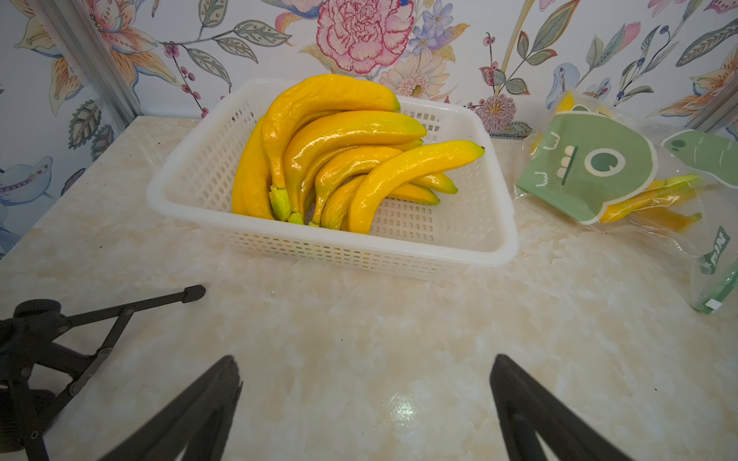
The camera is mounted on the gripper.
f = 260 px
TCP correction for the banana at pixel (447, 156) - Right: 93 mm, up: 19 mm.
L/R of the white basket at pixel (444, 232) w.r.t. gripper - Right.
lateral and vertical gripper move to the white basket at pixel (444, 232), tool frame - Right: 108 mm, down: 82 mm.
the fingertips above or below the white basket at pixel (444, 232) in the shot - Below.
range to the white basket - 354 mm.
